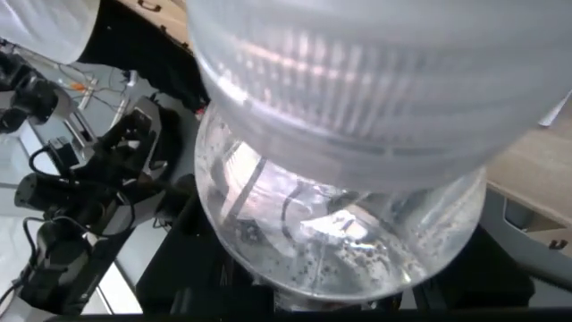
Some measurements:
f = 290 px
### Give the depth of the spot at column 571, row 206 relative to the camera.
42.9 centimeters

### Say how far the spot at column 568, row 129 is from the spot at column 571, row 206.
12.0 centimeters

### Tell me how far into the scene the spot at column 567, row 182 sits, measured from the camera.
43.8 centimeters

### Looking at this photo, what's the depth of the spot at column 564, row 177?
44.1 centimeters

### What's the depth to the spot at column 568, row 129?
45.1 centimeters

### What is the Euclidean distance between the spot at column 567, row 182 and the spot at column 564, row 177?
0.9 centimeters

